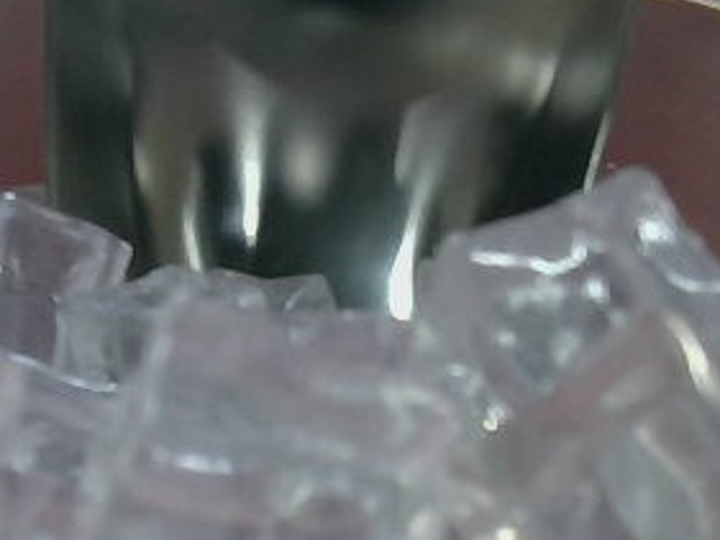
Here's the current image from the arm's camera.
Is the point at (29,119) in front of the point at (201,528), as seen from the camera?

No

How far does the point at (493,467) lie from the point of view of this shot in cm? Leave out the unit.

14.7

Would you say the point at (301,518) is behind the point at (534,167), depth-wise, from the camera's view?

No

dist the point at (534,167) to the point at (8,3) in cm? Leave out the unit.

10.1

